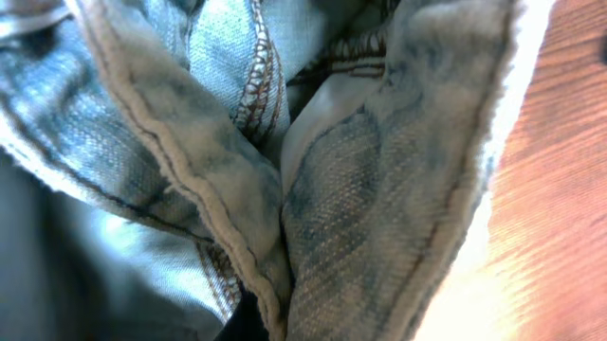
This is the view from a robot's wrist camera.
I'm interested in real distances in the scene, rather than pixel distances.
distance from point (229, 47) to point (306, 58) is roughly 0.05 meters
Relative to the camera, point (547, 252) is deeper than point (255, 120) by 0.09 meters.
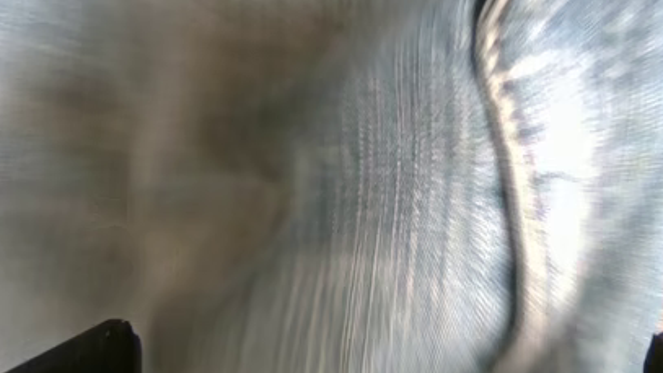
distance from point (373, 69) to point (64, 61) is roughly 0.08 meters
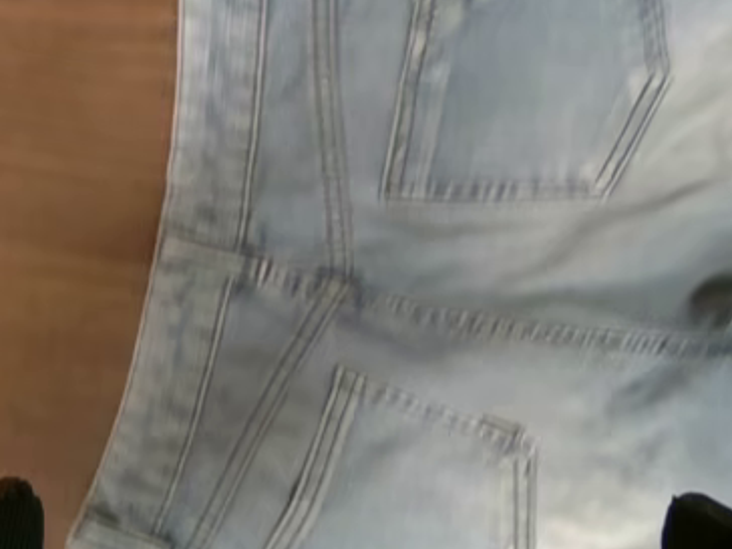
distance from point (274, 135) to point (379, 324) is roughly 0.10 meters
